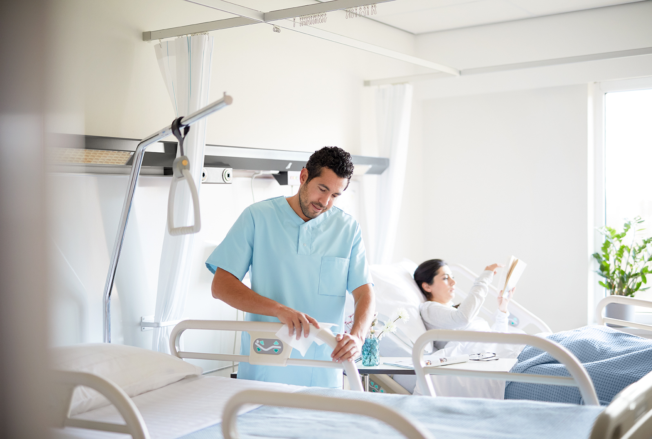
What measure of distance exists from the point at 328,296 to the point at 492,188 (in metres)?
2.89

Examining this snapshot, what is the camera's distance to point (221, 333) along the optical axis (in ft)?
10.1

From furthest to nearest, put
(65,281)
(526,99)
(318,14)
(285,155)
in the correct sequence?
(526,99) > (285,155) > (318,14) > (65,281)

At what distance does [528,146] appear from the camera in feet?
14.6

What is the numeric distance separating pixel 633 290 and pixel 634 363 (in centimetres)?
221

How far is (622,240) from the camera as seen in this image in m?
4.15

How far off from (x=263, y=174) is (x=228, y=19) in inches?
42.7

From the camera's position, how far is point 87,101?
2.39m

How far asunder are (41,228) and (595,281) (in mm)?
4465

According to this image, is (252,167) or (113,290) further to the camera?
(252,167)

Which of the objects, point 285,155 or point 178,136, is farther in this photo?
point 285,155

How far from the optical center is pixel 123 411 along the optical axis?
47.7 inches

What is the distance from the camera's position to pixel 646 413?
3.91ft

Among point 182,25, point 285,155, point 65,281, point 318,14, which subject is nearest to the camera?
point 65,281

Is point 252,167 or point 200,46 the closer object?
point 200,46

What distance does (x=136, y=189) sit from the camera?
8.16ft

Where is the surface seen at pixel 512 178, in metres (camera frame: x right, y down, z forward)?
(1.47, -0.33, 4.54)

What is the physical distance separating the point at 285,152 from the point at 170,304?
1174mm

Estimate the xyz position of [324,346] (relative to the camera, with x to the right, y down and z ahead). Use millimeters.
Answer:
(-6, 458, 2066)

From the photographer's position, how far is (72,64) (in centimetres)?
84

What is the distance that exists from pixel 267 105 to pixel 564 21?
2375 mm

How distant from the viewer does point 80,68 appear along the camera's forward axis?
223 centimetres

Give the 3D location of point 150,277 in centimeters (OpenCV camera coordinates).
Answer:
(-82, 27, 269)
